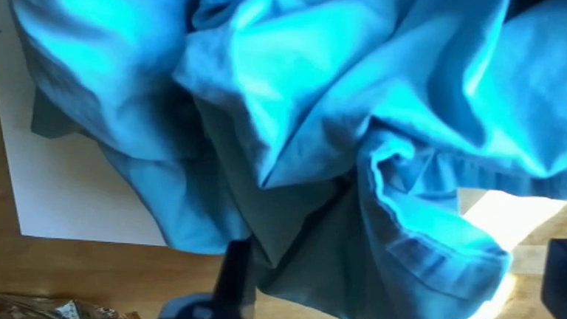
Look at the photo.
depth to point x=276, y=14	6.9 inches
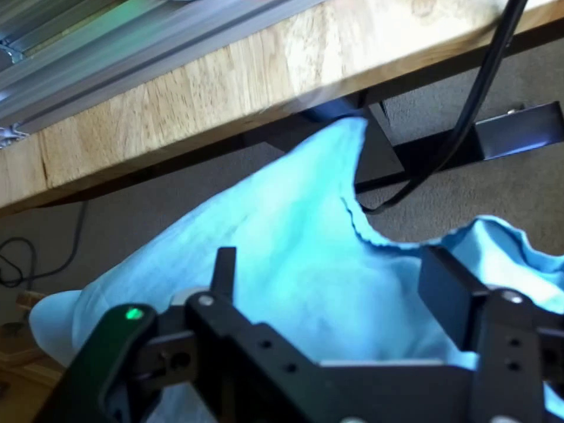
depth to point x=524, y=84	37.9 inches
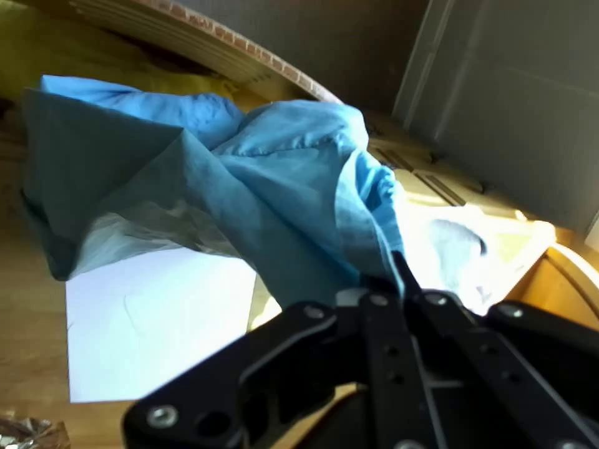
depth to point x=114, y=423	25.2 inches
